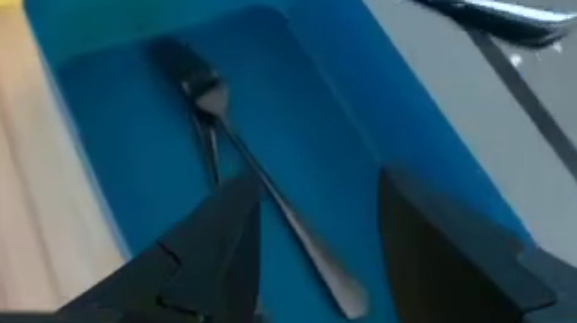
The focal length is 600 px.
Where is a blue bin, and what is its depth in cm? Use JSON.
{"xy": [337, 116], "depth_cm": 39.0}
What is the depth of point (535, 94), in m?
1.63
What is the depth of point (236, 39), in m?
0.40
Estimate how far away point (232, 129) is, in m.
0.36
